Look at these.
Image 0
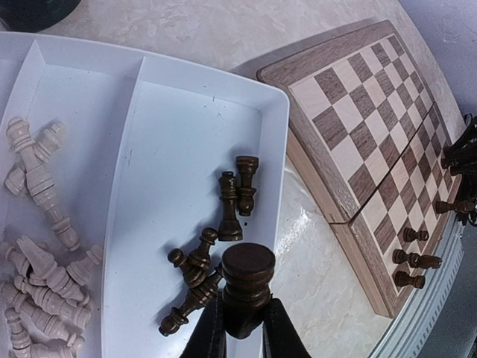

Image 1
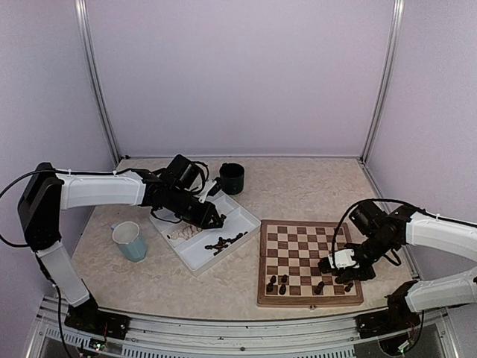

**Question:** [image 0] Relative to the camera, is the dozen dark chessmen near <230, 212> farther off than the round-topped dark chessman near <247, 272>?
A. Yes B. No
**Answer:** A

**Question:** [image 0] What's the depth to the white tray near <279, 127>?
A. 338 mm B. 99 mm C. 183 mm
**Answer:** C

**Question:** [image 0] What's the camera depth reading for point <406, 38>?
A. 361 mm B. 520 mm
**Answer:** A

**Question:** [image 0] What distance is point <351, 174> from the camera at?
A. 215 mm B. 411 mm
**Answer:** A

